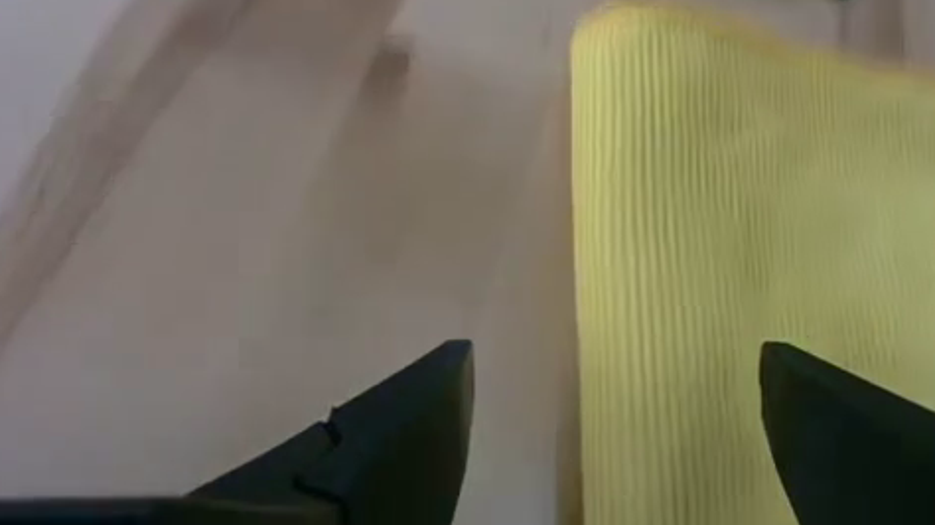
To center the yellow towel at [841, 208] on the tool axis, the gripper moves 5.8 centimetres right and 1.4 centimetres up.
Only counting the approach direction, the yellow towel is forward of the fingertip plane by 5.3 centimetres.
